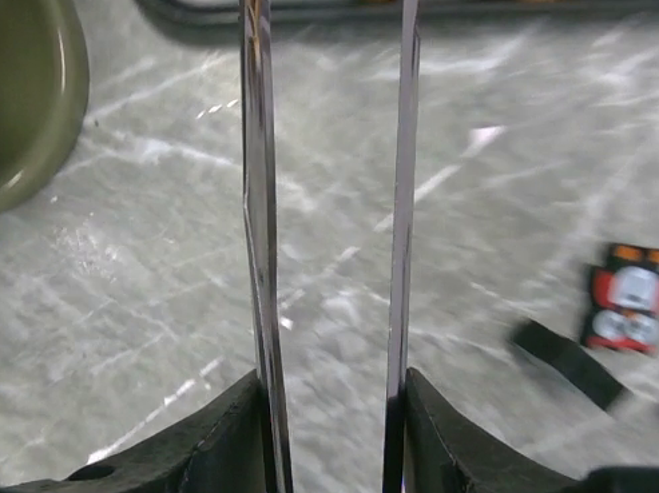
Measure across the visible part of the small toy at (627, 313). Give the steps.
Actual size ~ 6.6 cm
Opposite edges: (622, 349), (638, 247)
Size in the image = sqrt((638 - 622)**2 + (349 - 247)**2) = 103 px
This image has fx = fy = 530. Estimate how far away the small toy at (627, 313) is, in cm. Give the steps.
Distance = focal length * actual size / size in the image = 530 * 6.6 / 103 = 34.0 cm
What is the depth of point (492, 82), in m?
0.308
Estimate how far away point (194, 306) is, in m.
0.306
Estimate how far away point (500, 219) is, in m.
0.327
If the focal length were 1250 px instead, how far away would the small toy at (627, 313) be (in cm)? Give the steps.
Distance = focal length * actual size / size in the image = 1250 * 6.6 / 103 = 80.1 cm
